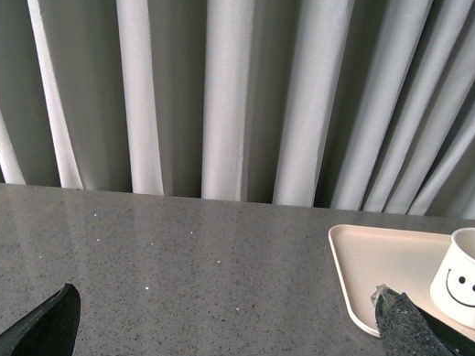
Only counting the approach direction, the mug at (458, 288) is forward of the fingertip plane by 23.7 cm.
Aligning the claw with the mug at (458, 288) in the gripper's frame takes 29.2 cm right and 20.0 cm down.
